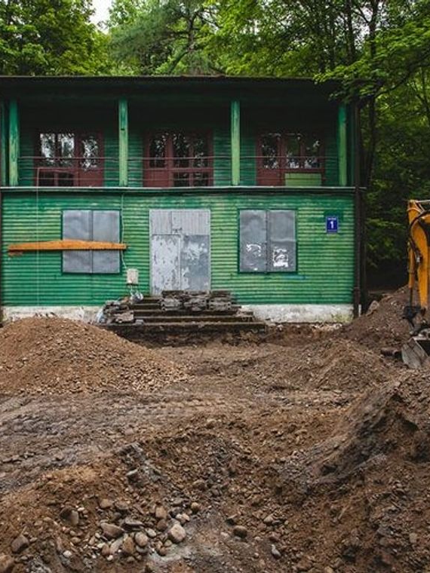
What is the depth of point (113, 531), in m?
3.527
